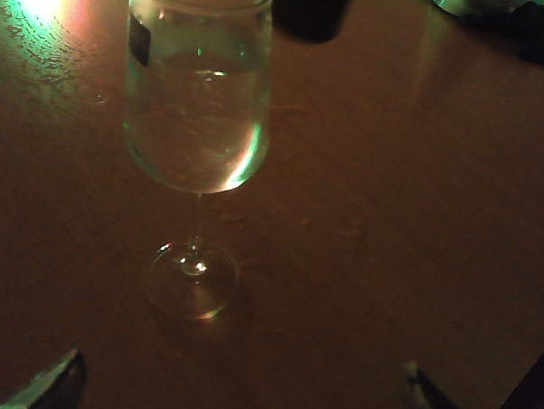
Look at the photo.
* **pixel (295,316) depth (from camera):** 13 inches
* **pixel (513,333) camera range:** 13 inches
* **d(pixel (513,333), pixel (193,369)):** 10 inches
* **pixel (147,312) distance from pixel (433,297):** 9 inches
* **pixel (242,45) camera distance:** 7 inches
* **pixel (496,191) camera depth:** 19 inches
* **depth at pixel (147,312):** 12 inches
* **shallower of pixel (433,297) and pixel (193,369):** Pixel (193,369)
